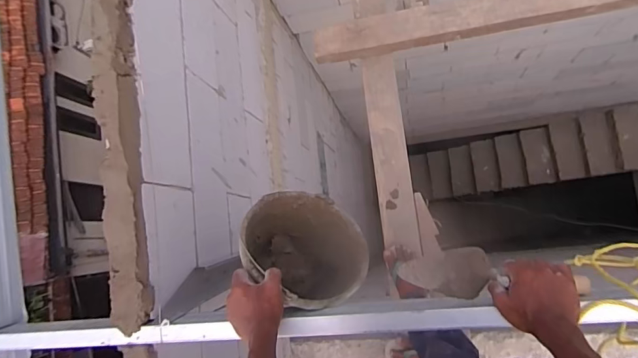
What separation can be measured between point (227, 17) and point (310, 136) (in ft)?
3.60

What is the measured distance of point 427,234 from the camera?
4.559 ft

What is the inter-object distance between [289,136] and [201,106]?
0.85 m

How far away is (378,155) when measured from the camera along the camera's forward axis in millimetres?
1447

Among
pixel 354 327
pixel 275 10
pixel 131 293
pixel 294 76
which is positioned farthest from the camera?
pixel 294 76

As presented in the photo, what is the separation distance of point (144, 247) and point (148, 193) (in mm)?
103

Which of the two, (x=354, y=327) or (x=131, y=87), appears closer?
(x=354, y=327)

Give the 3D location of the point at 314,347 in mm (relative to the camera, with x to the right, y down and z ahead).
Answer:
(-17, 589, 1467)

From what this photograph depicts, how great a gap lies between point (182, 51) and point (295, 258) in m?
0.57

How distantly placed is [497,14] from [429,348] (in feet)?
3.55

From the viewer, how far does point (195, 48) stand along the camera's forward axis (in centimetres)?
109.8

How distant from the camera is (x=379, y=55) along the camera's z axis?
4.889 feet

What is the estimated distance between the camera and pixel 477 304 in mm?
678

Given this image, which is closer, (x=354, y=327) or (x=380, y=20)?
(x=354, y=327)

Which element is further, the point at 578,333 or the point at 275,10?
the point at 275,10

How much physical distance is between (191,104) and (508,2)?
1.06 meters

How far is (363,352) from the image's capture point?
144.0cm

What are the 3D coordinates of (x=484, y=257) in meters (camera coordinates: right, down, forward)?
(0.265, 0.127, 0.674)

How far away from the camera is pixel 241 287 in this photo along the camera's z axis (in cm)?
69.8

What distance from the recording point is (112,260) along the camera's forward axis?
2.593 feet

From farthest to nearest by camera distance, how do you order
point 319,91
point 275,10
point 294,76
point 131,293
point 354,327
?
point 319,91
point 294,76
point 275,10
point 131,293
point 354,327

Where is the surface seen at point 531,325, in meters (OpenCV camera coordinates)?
(0.298, 0.204, 0.587)

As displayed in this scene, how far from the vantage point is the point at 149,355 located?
2.533 ft
